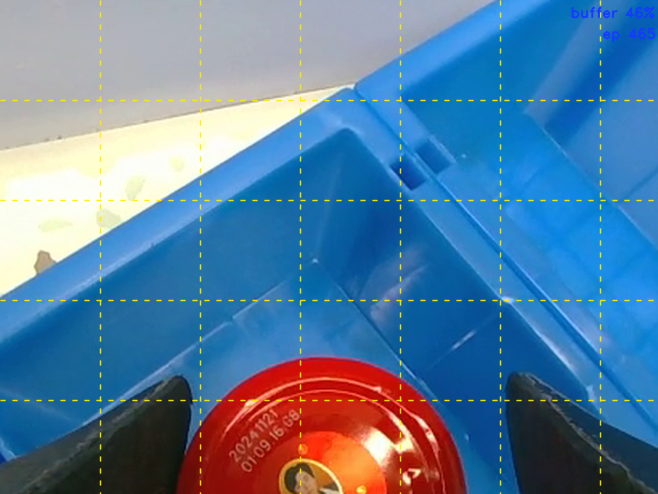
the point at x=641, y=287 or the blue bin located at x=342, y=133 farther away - The point at x=641, y=287.
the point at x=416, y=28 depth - 34.0 cm.
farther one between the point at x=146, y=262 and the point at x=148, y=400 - The point at x=146, y=262.
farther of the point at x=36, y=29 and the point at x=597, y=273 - The point at x=597, y=273.
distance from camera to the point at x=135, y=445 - 11.5 cm.
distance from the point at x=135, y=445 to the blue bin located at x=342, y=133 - 12.5 cm.
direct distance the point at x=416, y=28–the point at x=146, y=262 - 22.0 cm.
